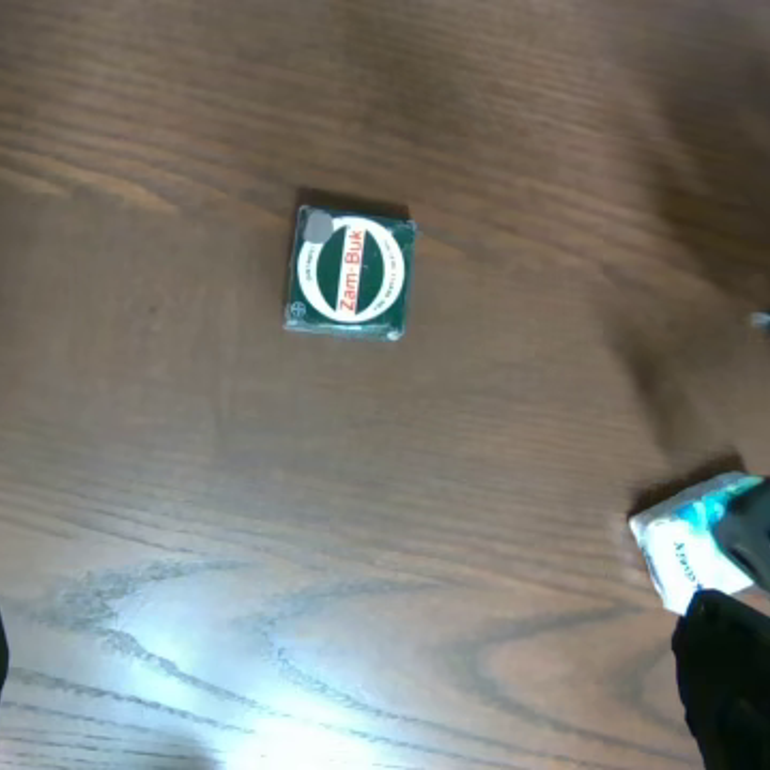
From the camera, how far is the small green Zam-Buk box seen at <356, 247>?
0.363 metres
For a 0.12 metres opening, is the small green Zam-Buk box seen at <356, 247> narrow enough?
Yes
